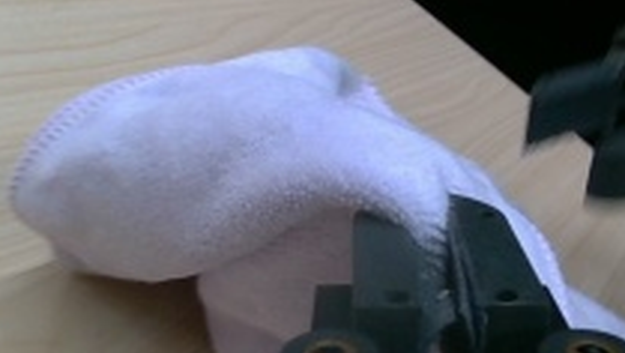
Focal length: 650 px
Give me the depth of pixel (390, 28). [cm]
around 50.7 cm
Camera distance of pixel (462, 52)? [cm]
around 54.0 cm
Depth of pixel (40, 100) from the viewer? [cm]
around 28.1 cm
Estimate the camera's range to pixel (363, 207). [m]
around 0.104 m
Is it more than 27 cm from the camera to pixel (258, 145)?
no
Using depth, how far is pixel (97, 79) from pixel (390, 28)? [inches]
around 10.4 in
